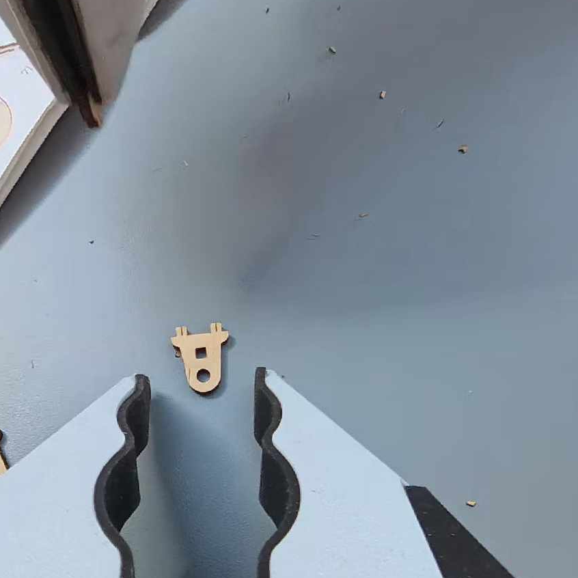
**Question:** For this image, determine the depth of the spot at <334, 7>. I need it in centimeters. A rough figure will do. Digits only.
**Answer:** 22

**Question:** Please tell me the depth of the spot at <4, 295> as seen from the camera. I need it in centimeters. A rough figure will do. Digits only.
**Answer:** 16

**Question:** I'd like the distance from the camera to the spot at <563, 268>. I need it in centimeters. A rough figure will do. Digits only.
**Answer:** 18

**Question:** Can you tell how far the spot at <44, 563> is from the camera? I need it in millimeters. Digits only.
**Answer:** 68

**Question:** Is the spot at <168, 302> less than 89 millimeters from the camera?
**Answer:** no

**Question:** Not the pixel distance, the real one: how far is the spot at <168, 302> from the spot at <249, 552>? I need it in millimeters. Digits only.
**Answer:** 77

